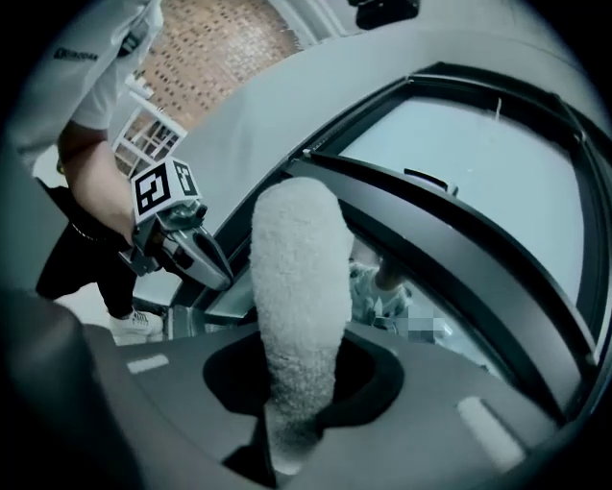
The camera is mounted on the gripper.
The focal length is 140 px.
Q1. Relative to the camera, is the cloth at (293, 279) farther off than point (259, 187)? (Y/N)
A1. N

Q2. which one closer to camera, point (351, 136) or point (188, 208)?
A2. Point (188, 208)

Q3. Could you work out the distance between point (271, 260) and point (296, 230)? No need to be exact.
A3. 0.02 metres

